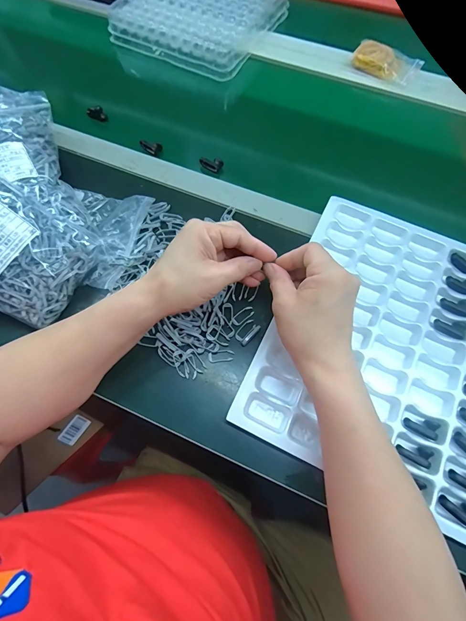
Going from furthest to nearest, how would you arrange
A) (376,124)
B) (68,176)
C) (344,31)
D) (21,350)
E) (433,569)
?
(376,124)
(344,31)
(68,176)
(21,350)
(433,569)

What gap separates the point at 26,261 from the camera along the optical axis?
34.8 centimetres

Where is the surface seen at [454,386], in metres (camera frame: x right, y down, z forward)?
(0.245, 0.084, 0.348)

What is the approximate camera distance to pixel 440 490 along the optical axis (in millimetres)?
309

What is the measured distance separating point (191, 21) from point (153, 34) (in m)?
0.07

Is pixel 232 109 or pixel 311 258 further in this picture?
pixel 232 109

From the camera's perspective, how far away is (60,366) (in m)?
0.30

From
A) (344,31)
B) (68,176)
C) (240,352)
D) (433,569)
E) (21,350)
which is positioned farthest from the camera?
(344,31)

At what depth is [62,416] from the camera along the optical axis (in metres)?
0.34

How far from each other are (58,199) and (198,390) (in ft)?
0.99

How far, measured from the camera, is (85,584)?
0.712ft

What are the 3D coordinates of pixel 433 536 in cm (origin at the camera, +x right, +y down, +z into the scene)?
(15.1, 17.0, 23.7)

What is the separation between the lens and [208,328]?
37.9 centimetres

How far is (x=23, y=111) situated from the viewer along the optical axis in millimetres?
434

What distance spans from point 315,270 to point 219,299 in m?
0.14

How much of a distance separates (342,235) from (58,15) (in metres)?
0.83

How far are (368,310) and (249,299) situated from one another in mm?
145

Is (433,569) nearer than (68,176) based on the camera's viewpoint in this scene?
Yes

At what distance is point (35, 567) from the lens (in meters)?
0.21

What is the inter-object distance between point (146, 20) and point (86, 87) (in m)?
0.44

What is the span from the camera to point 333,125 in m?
0.81

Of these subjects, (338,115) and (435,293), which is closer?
(435,293)

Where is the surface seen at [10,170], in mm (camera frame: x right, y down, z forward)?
(-269, -170, 382)
